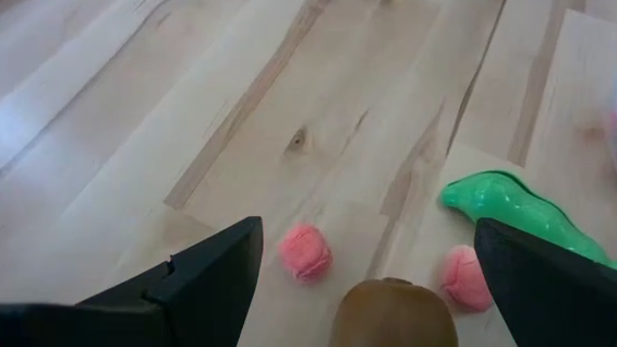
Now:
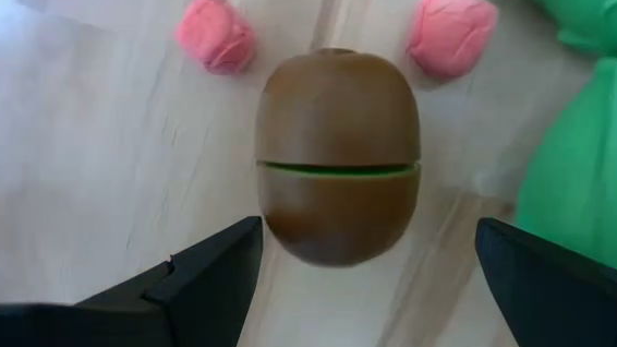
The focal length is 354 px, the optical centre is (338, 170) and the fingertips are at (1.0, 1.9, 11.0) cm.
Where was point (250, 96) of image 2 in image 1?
[321, 300]
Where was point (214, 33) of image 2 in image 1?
[310, 252]
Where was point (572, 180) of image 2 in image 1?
out of view
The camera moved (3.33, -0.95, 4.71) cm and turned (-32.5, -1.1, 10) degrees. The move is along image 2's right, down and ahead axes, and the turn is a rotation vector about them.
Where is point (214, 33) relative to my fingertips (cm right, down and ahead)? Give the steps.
Same point in image 1: (310, 252)
Lens distortion: small
Corrected for the turn = (310, 252) rotated by (32.5, 1.1, -10) degrees = (313, 49)
Parallax in x = 313 - 214 = 99 px
Pixels from centre = 313 - 338 = -25 px
Depth = (focal length × move right - pixels from centre × move ahead) / parallax = (354 × 3.33 - (-25) × 4.71) / 99 = (1178.82 - (-117.75)) / 99 = 1296.57 / 99 = 13.1 cm
Right of the camera = (x - centre x) × depth / focal length = (214 - 338) × 13.1 / 354 = -4.6 cm
Down from the camera = (y - centre y) × depth / focal length = (33 - 170) × 13.1 / 354 = -5.1 cm
From the fingertips = (right, down, depth) - fingertips = (-4.6, -5.1, 13.1) - (1.0, 1.9, 11.0) = (-5.6, -7.0, 2.1) cm
Between the fingers? no
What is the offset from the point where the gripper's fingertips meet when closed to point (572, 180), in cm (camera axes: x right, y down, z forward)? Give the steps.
Same point in image 1: out of view, so can't triangulate
Estimated depth ≈ 11.5 cm
Right of the camera = (x - centre x) × depth / focal length = (572 - 338) × 11.5 / 354 = 7.6 cm
Down from the camera = (y - centre y) × depth / focal length = (180 - 170) × 11.5 / 354 = 0.3 cm
From the fingertips = (right, down, depth) - fingertips = (7.6, 0.3, 11.5) - (1.0, 1.9, 11.0) = (6.6, -1.6, 0.5) cm
Between the fingers? no
